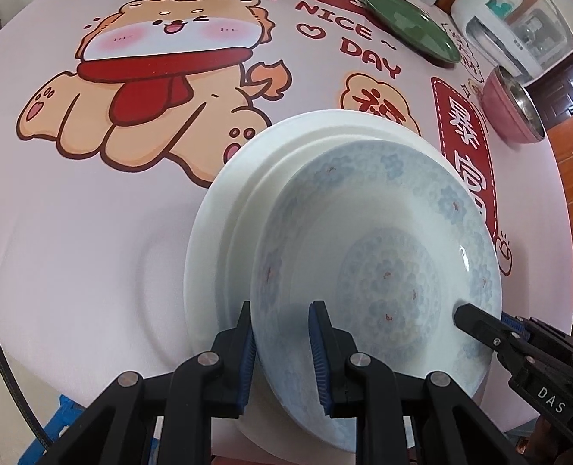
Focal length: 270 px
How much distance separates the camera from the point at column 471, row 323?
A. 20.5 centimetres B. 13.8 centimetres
B
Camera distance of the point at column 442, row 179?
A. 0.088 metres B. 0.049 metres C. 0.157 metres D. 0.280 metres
C
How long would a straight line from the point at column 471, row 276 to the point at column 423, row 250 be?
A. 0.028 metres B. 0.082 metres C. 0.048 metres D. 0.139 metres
C
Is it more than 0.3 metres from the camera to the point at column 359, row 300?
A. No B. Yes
A
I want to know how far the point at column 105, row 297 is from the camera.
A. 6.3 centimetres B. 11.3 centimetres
B
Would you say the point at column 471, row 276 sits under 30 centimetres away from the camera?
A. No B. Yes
B
